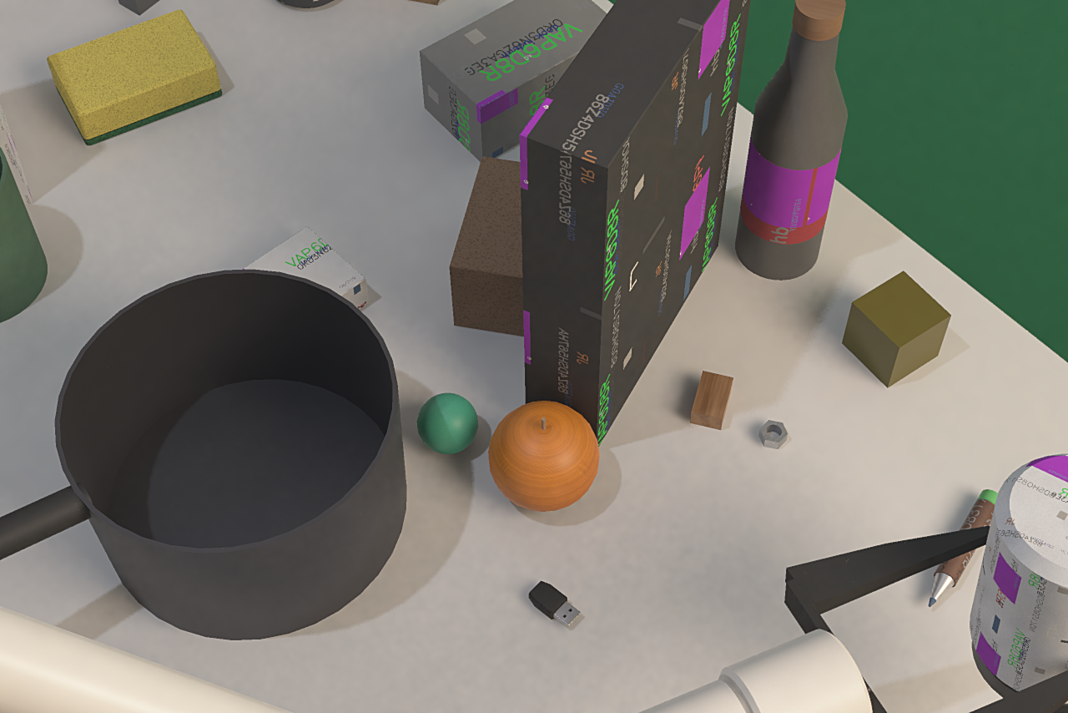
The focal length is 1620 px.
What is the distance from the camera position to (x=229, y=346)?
3.474ft

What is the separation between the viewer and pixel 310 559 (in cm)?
92.7

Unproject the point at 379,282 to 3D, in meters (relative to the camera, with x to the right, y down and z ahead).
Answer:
(-0.110, -0.052, 1.144)

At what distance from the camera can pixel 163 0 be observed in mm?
1317

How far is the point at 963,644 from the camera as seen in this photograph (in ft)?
3.210

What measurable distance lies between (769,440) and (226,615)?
363 millimetres

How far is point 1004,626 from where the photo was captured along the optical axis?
2.635ft

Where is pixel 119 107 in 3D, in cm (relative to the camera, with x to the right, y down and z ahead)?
(-31.0, -18.6, 120.9)

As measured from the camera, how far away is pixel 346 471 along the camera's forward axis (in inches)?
41.28

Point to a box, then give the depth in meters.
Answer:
[503,69], 1.181 meters

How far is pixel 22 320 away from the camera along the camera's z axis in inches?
44.39

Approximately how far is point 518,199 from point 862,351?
25.4cm

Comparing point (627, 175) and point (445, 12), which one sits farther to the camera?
point (445, 12)

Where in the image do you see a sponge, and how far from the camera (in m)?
(134, 77), 1.217 m

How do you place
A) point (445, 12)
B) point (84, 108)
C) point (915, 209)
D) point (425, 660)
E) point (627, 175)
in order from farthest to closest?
1. point (915, 209)
2. point (445, 12)
3. point (84, 108)
4. point (425, 660)
5. point (627, 175)

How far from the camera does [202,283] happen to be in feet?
3.298

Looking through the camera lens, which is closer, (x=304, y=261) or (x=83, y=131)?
(x=304, y=261)

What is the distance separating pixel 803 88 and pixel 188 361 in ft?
1.416

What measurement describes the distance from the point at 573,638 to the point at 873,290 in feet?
1.017
